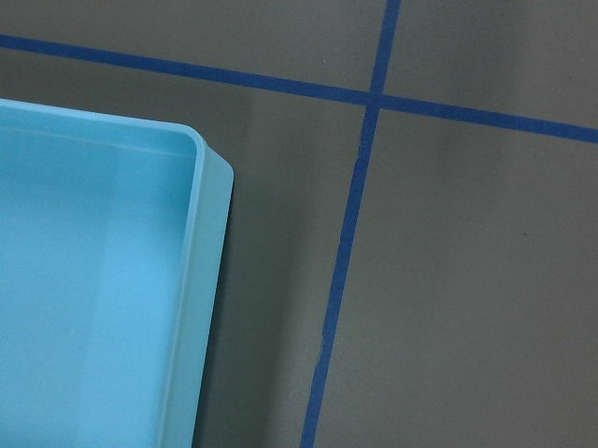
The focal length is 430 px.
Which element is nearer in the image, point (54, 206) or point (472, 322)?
point (472, 322)

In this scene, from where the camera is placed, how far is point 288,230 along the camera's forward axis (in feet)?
1.116

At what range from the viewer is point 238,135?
0.341 m

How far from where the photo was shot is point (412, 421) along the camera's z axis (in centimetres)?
33.7

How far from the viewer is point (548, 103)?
1.051ft

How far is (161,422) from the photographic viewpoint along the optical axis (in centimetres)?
24.5

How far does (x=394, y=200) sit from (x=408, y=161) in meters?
0.031

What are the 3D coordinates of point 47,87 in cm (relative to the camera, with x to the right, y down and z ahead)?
(-20.8, -11.2, 35.4)

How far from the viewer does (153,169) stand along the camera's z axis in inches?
13.63

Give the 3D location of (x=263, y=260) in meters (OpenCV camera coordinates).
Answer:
(-0.029, 0.031, 0.343)

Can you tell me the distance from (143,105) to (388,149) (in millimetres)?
198

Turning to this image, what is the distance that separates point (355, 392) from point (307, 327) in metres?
0.064

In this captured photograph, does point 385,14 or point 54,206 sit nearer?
point 385,14

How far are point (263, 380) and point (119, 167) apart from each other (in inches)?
8.16

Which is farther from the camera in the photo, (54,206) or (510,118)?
(54,206)

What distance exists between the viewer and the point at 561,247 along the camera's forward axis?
32.3 cm

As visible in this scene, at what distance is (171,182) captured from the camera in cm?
34.5

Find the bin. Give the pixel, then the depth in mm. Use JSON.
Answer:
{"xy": [211, 280], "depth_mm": 324}
